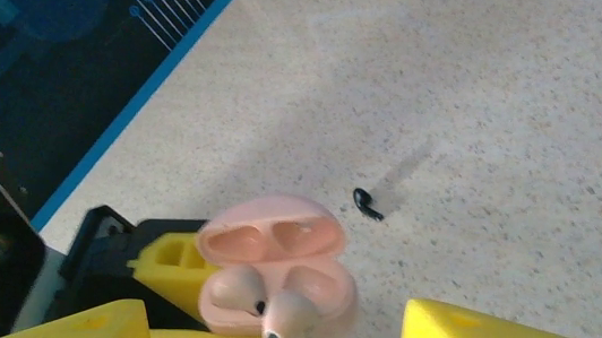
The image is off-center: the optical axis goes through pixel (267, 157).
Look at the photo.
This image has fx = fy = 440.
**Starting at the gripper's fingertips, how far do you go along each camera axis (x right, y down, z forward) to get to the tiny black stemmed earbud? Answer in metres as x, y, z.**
(0.077, 0.003, 0.258)

